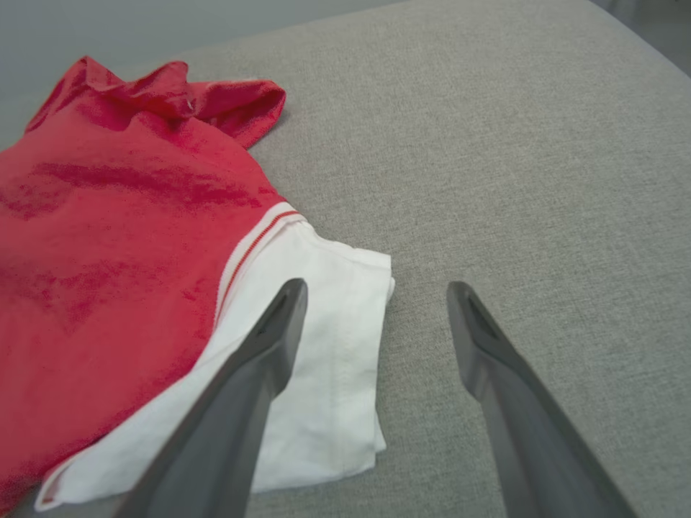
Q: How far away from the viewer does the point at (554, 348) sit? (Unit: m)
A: 0.153 metres.
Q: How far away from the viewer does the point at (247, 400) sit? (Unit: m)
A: 0.071 metres.
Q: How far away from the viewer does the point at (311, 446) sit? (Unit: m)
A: 0.141 metres.
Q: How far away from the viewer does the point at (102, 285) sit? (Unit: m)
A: 0.185 metres.
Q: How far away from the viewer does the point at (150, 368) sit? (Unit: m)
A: 0.156 metres.
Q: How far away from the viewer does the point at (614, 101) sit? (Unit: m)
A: 0.226 metres.
